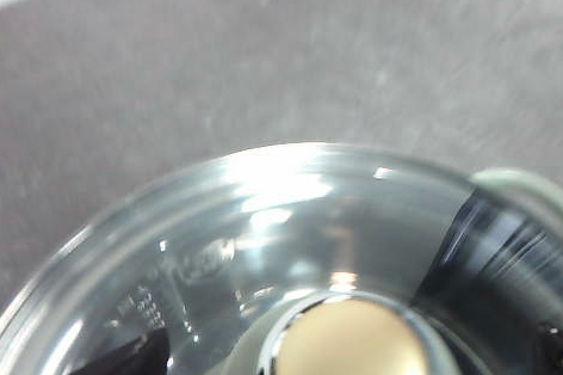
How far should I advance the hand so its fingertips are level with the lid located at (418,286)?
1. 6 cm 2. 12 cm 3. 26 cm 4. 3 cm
2
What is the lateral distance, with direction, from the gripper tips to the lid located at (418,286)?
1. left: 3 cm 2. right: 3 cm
2
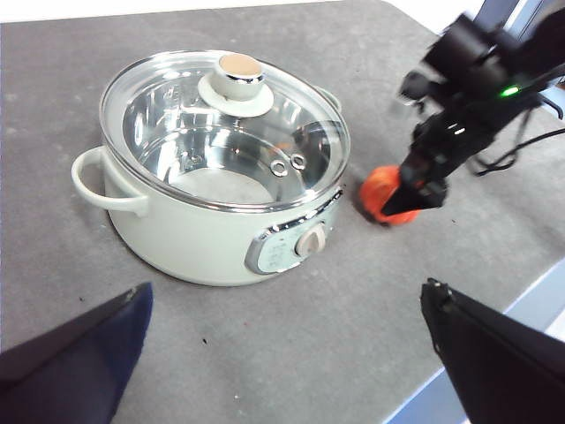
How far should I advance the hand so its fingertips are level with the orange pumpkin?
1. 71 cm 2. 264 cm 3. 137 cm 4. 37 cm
4
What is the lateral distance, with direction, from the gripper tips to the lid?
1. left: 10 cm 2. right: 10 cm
1
